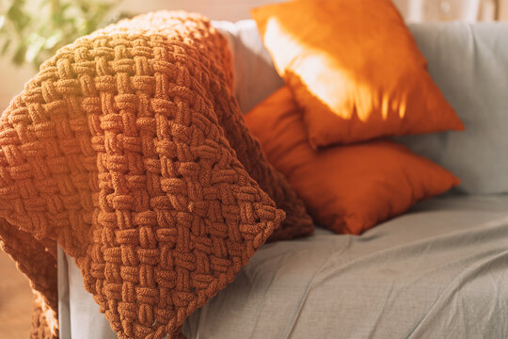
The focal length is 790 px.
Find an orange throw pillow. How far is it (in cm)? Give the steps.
Position in the image: (343, 169)
Opposite edges: (246, 122), (443, 192)
Apparent size = sqrt((443 - 246)^2 + (192 - 122)^2) = 209 px
Physical size: about 43.0 cm
Depth = focal length * physical size / apparent size = 790 * 43.0 / 209 = 162.5 cm
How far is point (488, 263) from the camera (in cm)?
137.1
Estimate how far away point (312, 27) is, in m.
1.67
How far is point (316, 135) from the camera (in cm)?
160.5
